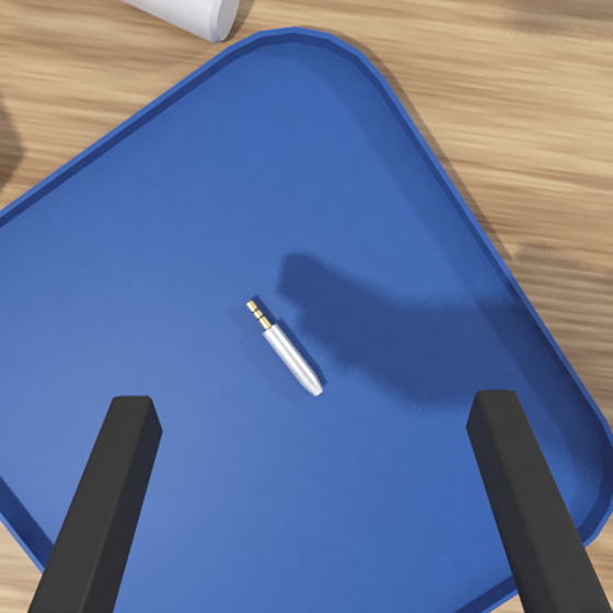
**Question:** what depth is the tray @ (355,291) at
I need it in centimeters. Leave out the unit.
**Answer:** 20.1

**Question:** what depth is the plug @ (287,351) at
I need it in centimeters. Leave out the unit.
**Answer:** 19.5

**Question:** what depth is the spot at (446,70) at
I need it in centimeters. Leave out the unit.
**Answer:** 19.7

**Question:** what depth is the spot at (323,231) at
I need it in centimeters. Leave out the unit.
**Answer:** 19.9

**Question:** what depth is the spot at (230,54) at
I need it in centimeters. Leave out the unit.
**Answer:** 18.6

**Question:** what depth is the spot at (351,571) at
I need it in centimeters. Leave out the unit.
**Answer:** 21.1

